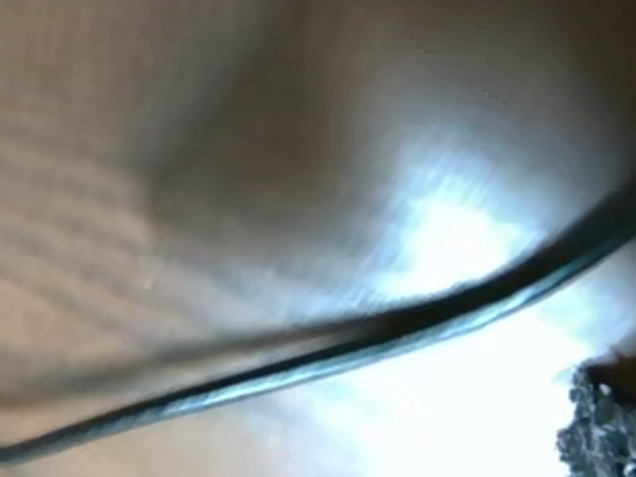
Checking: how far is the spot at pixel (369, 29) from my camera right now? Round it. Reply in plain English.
The spot at pixel (369, 29) sits about 0.09 meters away.

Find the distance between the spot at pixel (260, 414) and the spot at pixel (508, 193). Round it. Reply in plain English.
The distance is about 0.06 meters.

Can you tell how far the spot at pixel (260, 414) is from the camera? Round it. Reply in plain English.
Somewhere near 0.13 meters.

